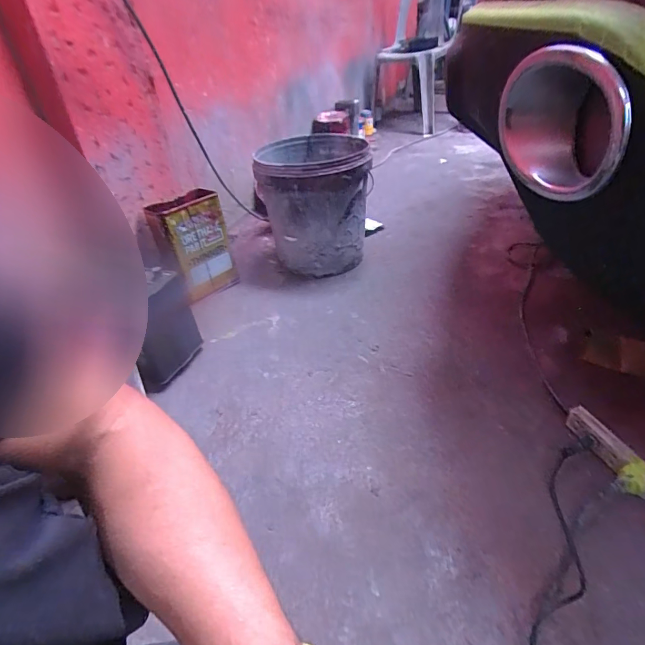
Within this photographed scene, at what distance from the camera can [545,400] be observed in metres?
0.749

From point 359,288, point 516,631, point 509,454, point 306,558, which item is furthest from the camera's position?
point 359,288

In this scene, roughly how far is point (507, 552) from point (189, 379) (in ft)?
2.075

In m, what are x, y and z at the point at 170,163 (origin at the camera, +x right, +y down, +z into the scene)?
(-0.384, -0.401, 1.014)

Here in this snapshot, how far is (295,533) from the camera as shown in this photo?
0.578 metres

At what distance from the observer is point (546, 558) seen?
1.696 feet

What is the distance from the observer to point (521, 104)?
471 mm

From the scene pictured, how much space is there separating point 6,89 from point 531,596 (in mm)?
1120

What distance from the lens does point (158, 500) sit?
0.266m

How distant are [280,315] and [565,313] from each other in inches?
26.22

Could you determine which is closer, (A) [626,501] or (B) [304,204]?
(A) [626,501]

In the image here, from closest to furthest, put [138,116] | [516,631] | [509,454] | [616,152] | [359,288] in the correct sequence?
[616,152] < [516,631] < [509,454] < [138,116] < [359,288]

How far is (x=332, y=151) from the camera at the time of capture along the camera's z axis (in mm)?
1211

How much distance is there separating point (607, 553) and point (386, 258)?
90.3 centimetres

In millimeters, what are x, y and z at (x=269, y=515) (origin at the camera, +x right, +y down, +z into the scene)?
(-79, 288, 598)

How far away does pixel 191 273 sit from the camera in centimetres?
100.6

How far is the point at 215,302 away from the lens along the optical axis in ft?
3.449

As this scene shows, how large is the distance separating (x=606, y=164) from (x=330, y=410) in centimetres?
55.2

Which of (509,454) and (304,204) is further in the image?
(304,204)

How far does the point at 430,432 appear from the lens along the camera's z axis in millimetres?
694

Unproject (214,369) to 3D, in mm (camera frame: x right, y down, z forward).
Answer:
(-231, 100, 865)

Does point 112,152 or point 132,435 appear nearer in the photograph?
point 132,435

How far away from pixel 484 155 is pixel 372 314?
1.480m
